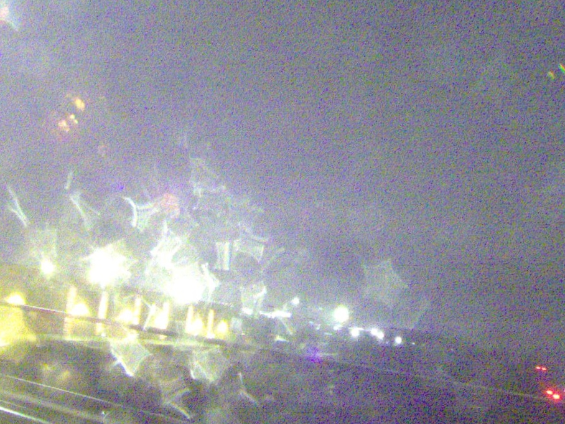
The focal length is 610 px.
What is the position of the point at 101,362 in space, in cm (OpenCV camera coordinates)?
(-195, 156, 634)

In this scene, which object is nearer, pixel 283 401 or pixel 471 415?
pixel 471 415

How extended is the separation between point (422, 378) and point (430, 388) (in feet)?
0.31

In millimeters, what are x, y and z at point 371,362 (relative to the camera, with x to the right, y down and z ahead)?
(742, 1224, 5192)

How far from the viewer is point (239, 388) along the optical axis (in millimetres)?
5624

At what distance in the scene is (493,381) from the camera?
4.86 metres

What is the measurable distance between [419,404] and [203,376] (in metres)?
2.06

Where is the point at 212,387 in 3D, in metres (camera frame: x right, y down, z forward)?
(-0.67, 1.63, 5.75)

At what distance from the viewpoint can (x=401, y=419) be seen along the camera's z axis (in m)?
5.14

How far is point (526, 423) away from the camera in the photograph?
4670 millimetres

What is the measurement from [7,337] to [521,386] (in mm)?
5487

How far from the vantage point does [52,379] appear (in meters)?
6.54

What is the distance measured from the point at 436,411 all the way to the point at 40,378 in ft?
14.2

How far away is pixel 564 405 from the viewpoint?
4.64 m

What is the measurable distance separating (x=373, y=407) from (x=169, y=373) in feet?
6.71

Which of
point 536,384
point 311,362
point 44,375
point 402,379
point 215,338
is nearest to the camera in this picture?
point 536,384

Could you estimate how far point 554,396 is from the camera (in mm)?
4678

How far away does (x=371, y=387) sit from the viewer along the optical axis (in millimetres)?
5231

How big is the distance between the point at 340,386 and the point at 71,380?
3.02m

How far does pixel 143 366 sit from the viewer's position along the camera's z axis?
238 inches

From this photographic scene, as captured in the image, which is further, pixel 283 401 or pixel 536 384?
pixel 283 401

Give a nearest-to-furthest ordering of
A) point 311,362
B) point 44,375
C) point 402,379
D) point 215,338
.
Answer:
point 402,379 < point 311,362 < point 215,338 < point 44,375
